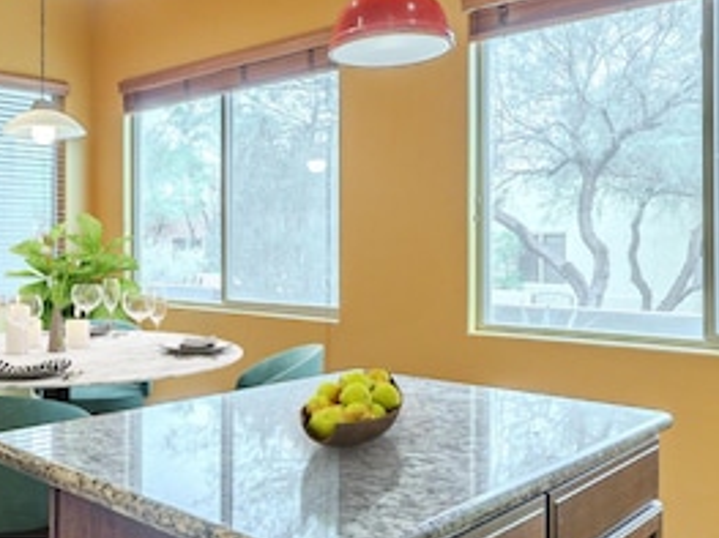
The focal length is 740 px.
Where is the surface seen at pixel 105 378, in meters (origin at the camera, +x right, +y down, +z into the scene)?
(-0.87, 0.37, 2.41)

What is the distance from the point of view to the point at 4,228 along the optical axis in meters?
4.56

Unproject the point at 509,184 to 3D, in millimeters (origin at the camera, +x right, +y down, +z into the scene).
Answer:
(613, -372, 3387)

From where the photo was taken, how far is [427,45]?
2199 mm

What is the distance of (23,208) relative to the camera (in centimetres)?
467

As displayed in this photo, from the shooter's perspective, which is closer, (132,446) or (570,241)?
(132,446)

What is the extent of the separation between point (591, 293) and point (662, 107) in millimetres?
758

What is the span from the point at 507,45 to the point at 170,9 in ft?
7.47

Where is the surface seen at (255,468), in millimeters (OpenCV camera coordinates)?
(-196, 358, 1332)

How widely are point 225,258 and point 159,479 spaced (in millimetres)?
3287

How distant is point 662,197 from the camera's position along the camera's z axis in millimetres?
3057

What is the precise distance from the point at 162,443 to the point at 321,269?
103 inches

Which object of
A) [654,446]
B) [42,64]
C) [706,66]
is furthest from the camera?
[42,64]

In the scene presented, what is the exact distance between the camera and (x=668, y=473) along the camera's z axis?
3.02 metres

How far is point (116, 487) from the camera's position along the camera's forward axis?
46.0 inches

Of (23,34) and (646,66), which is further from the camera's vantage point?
(23,34)

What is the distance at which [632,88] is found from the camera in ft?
10.2

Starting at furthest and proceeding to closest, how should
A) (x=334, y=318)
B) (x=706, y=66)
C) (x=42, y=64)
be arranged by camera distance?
(x=42, y=64) > (x=334, y=318) > (x=706, y=66)

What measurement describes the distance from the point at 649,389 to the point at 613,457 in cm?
146

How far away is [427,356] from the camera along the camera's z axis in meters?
3.53

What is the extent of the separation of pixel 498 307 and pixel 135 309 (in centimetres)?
162

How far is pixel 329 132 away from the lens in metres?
3.96

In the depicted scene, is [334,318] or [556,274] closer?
[556,274]
